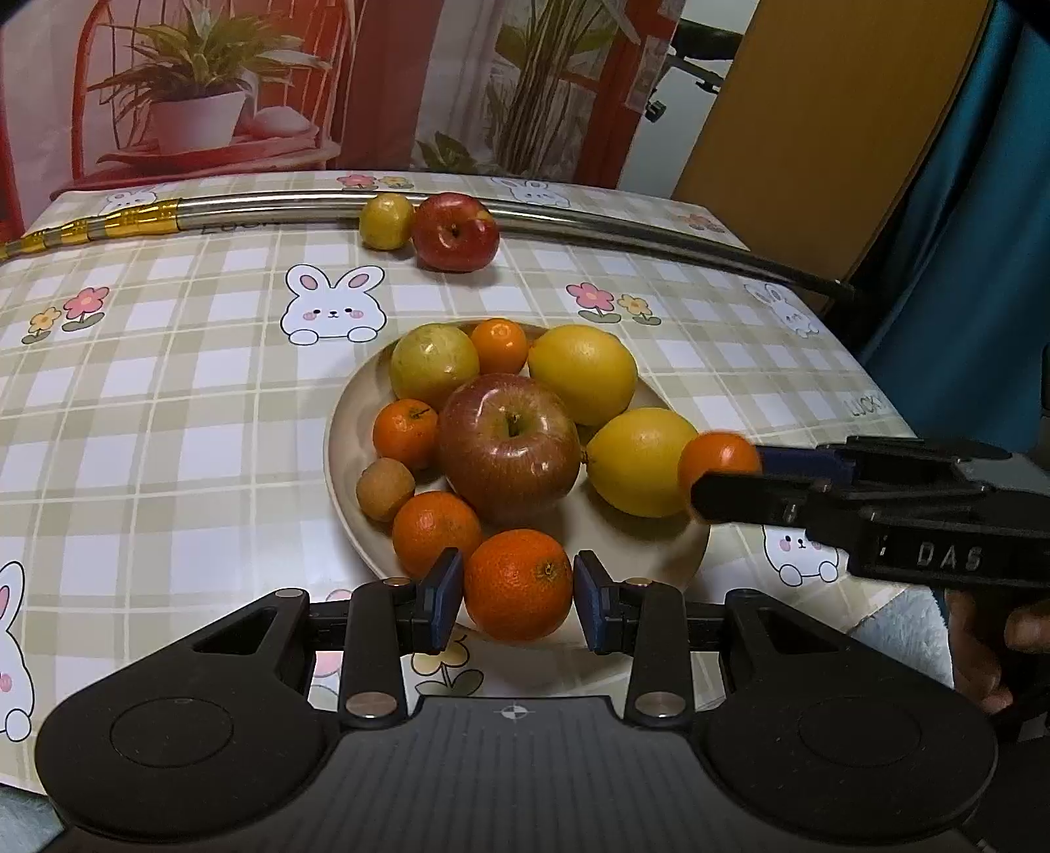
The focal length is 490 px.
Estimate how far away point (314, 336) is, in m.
0.28
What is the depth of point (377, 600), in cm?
9.5
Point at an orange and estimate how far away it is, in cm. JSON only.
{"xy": [519, 584], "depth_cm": 12.4}
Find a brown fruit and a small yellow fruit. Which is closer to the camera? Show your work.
Brown fruit: at (384, 489), depth ≈ 19.3 cm
Small yellow fruit: at (386, 220), depth ≈ 33.7 cm
Comparison: 19.3 < 33.7
Answer: brown fruit
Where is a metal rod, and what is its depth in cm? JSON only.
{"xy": [591, 223], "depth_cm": 43.9}
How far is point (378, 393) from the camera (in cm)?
24.9
